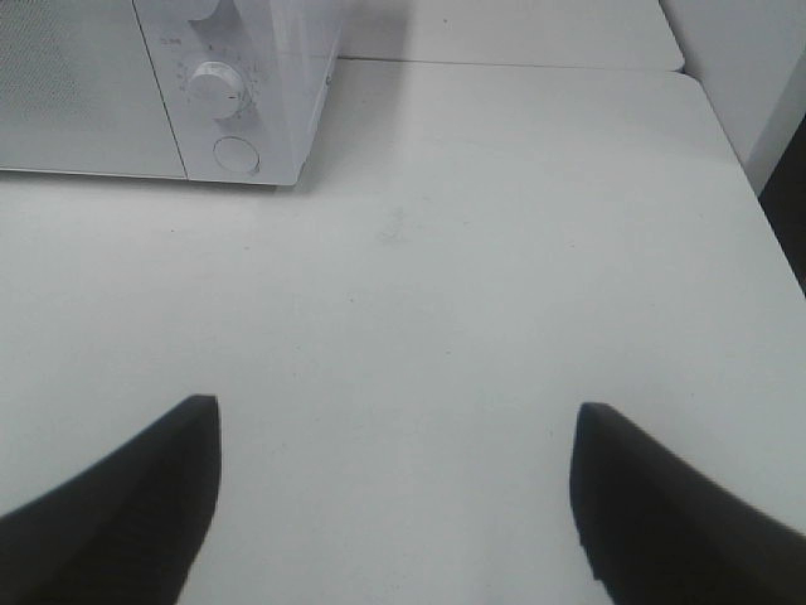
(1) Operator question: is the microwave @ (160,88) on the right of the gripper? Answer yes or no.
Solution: No.
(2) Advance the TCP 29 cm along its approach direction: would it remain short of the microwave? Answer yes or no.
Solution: Yes.
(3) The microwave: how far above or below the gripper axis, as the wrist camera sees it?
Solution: Up 3.6 cm.
